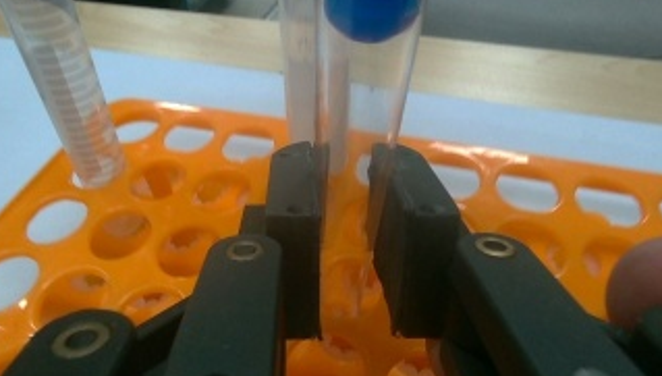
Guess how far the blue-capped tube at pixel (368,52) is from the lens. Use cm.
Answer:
It's about 5.1 centimeters away.
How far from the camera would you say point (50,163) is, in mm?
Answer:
I'd estimate 148 millimeters.
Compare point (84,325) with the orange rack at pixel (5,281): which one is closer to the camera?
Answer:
Point (84,325) is nearer the lens.
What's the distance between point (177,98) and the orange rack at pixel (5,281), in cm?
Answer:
Looks like 15.1 centimeters.
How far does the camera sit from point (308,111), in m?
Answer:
Roughly 0.110 meters from the viewpoint.
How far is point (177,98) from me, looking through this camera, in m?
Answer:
Roughly 0.255 meters.
